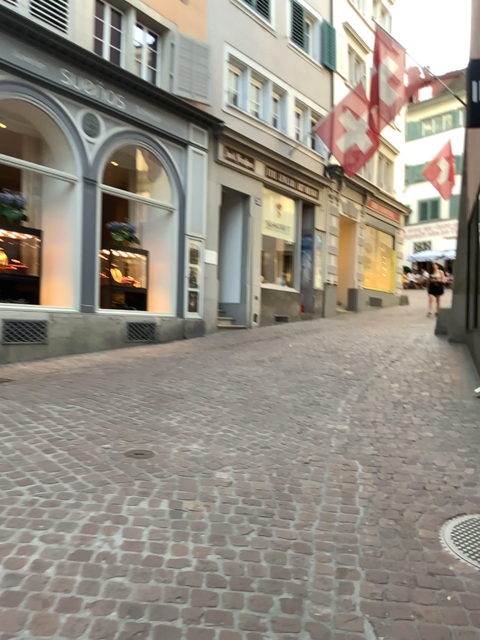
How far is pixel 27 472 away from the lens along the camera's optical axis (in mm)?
2967

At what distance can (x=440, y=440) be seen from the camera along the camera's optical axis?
394 centimetres

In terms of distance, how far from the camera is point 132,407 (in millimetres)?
4484

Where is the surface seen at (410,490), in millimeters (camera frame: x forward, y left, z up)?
(3076, -989, -1024)

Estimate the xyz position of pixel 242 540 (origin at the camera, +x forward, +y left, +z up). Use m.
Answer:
(2.44, -0.02, -1.04)

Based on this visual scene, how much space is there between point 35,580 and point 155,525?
2.02ft

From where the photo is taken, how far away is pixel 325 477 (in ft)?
10.6

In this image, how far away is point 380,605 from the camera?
2.03m

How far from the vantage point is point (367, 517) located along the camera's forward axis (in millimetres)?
2736

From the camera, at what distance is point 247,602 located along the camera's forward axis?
2002 mm

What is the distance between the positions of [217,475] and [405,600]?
1.36m

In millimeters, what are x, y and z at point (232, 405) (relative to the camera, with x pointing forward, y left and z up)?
(4832, 59, -836)

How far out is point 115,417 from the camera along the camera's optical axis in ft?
13.6

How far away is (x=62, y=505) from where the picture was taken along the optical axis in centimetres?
262

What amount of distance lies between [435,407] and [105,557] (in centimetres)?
352

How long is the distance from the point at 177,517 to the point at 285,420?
6.50 feet
